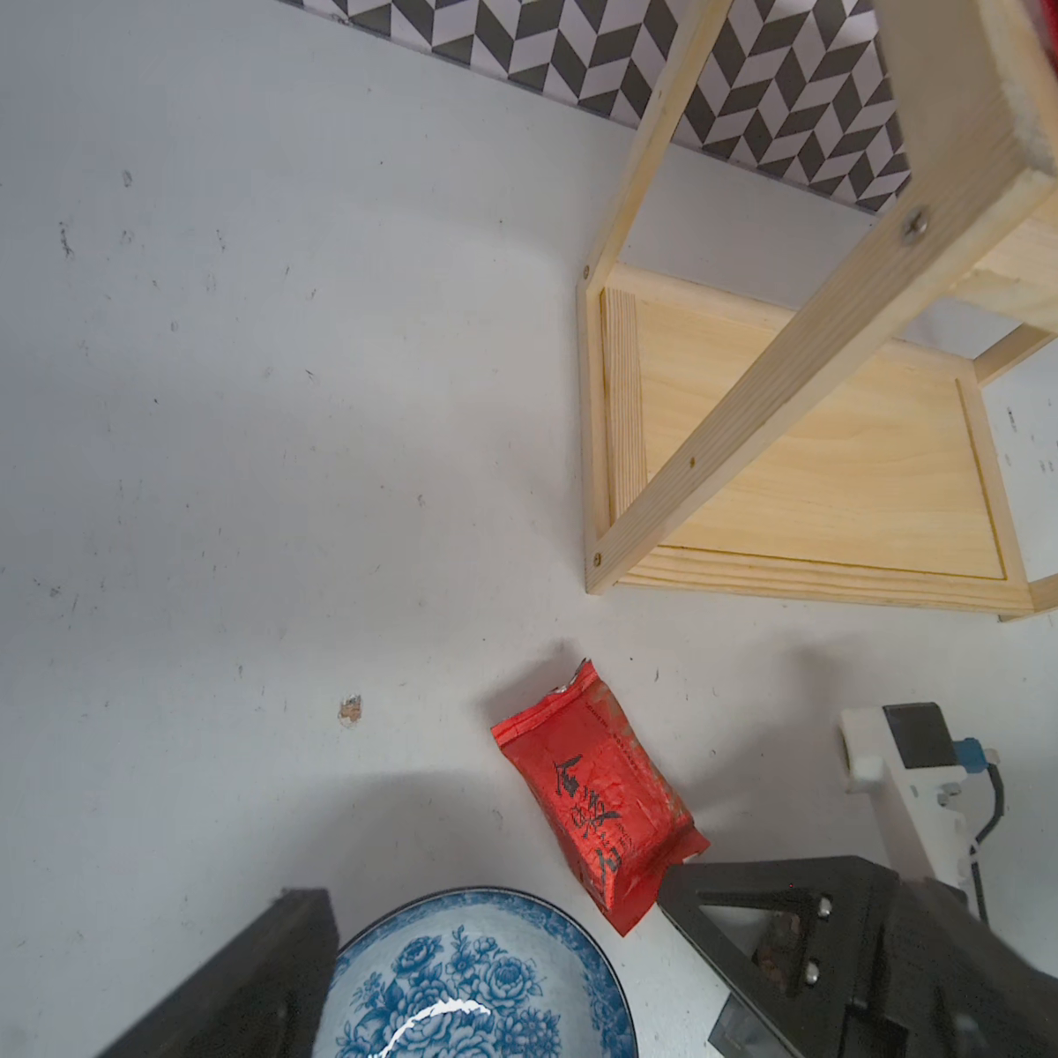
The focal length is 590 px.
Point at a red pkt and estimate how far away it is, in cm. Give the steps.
Pixel: (618, 817)
Edge pixels: (554, 831), (653, 766)
Size in the image = √((653 − 554)² + (831 − 766)²) = 118 px
Actual size ≈ 5.1 cm
Distance = focal length × actual size / size in the image = 590 × 5.1 / 118 = 25.5 cm
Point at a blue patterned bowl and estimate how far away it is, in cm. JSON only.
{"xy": [477, 975], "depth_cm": 23.3}
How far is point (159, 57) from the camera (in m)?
0.312
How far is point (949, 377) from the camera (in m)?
0.428
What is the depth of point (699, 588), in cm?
30.6
